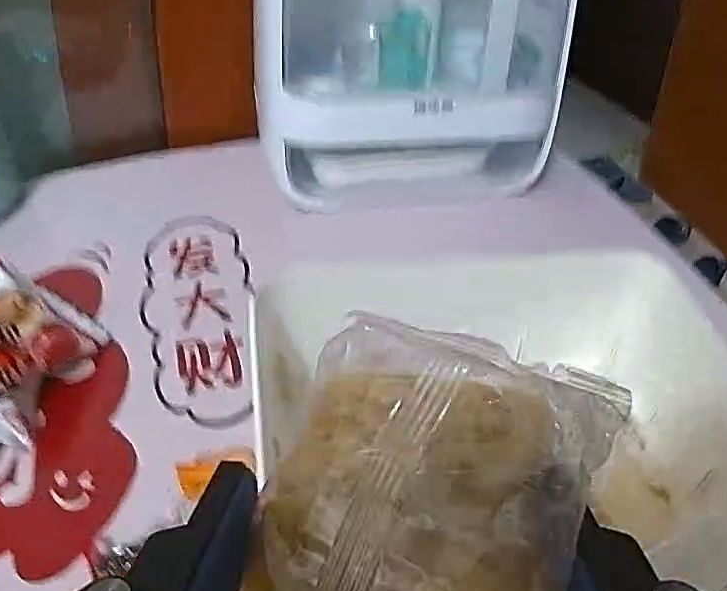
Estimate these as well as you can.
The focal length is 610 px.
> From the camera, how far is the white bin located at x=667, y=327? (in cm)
The depth is 33.6 centimeters.
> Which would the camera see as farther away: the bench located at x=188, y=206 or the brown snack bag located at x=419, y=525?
The more distant is the bench.
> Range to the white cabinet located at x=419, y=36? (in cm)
The depth is 46.6 centimeters.
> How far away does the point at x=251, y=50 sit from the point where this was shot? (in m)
I'd estimate 0.585 meters.
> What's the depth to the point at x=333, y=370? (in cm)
About 11.8 centimeters.
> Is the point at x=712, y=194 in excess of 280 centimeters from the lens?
Nope
